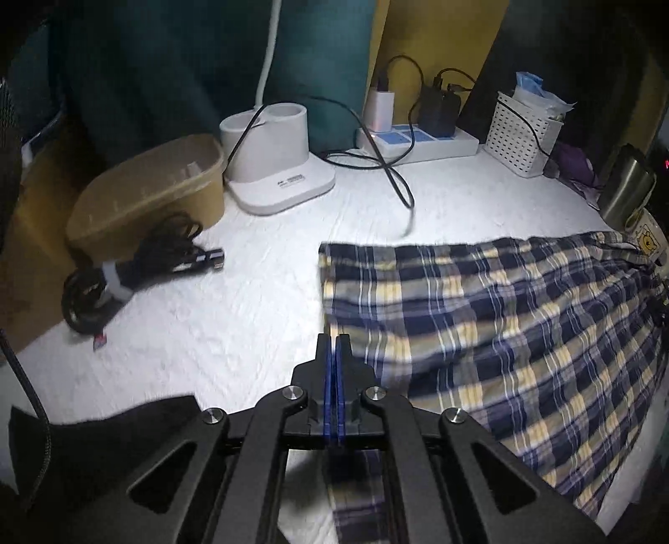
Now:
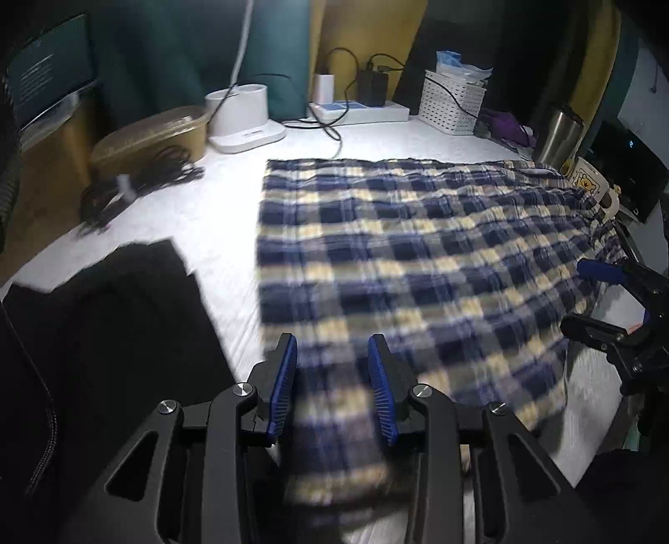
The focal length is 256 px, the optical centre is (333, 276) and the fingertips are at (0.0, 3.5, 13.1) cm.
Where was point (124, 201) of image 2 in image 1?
[117, 301]
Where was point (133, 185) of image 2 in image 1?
[124, 280]
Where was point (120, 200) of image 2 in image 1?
[111, 299]
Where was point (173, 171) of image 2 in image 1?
[180, 253]
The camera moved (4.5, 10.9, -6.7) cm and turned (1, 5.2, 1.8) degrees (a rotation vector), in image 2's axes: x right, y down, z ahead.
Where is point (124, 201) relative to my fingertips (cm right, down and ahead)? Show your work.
Match in image 1: (117, 301)
Lens distortion: too large to triangulate
Estimated depth ≈ 20.2 cm
Right of the camera ≈ -23.0 cm
Down from the camera ≈ -8.2 cm
Offset = (right, down, depth) − fingertips = (-23.0, -8.2, 20.2) − (0.0, 3.5, 13.1) = (-23.0, -11.7, 7.1) cm
Between the fingers? no
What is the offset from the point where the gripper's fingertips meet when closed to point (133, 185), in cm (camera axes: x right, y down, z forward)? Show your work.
Match in image 1: (124, 280)
Lens distortion: too large to triangulate
Estimated depth ≈ 20.1 cm
Right of the camera ≈ -21.7 cm
Down from the camera ≈ -9.9 cm
Offset = (right, down, depth) − fingertips = (-21.7, -9.9, 20.1) − (0.0, 3.5, 13.1) = (-21.7, -13.4, 7.0) cm
Between the fingers? no
